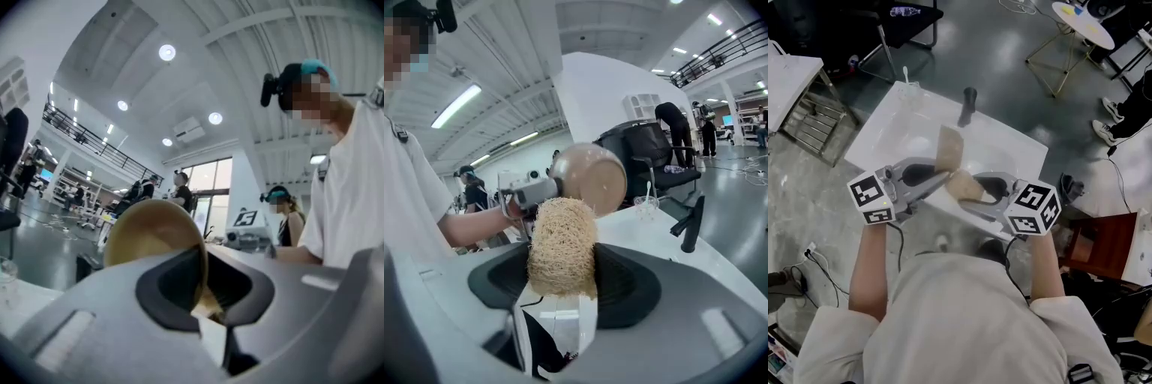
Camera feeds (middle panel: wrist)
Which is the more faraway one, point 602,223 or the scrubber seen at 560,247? point 602,223
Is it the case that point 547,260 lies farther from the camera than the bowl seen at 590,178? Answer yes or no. no
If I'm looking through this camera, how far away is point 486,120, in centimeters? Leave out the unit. 189.9
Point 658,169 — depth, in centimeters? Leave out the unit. 112.7
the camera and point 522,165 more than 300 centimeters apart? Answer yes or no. yes
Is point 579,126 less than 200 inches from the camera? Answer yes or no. yes
